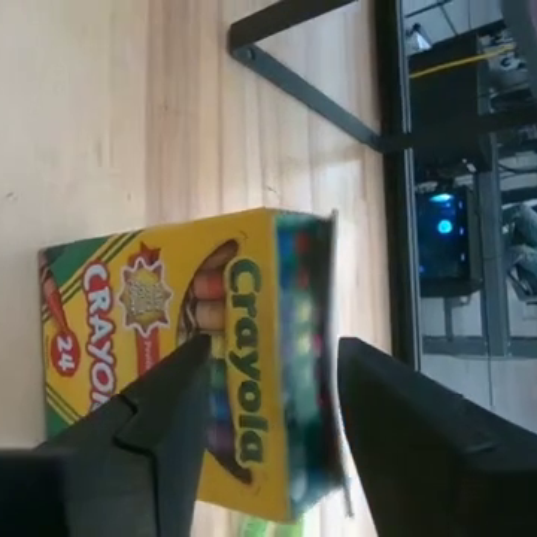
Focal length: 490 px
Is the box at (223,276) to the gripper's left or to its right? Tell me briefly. Left!
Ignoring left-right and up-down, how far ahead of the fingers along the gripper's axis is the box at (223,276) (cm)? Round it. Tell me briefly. Around 1cm forward.
